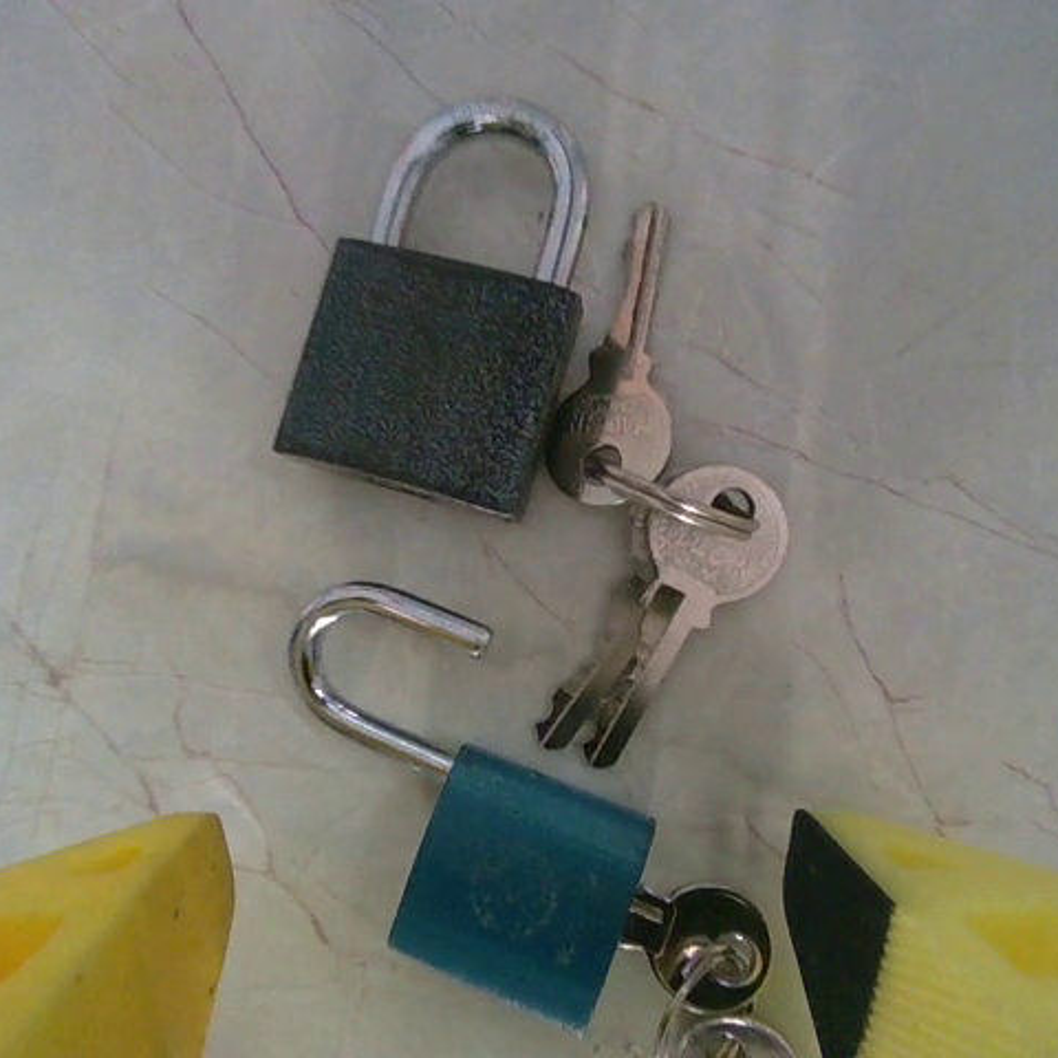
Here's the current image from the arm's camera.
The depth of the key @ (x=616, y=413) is 10.7 centimeters.
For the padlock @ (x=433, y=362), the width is 3.1 centimeters.
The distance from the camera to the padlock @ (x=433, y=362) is 10.1 centimeters.
